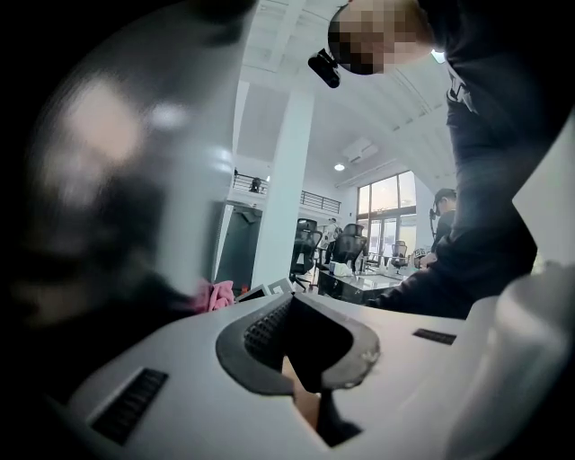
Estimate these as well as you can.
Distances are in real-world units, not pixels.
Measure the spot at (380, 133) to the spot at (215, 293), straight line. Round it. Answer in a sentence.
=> I'd say 2.44m.
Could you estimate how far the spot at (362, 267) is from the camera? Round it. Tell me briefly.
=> 1.36m.
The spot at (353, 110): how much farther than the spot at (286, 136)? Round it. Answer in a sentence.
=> I'd say 0.38m.
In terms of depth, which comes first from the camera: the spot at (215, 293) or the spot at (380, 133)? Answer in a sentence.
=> The spot at (215, 293) is closer to the camera.
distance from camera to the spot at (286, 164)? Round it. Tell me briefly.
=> Around 0.91m.
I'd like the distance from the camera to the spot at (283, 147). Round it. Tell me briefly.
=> Depth: 0.90m.
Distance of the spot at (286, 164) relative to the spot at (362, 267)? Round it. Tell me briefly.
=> 1.30m
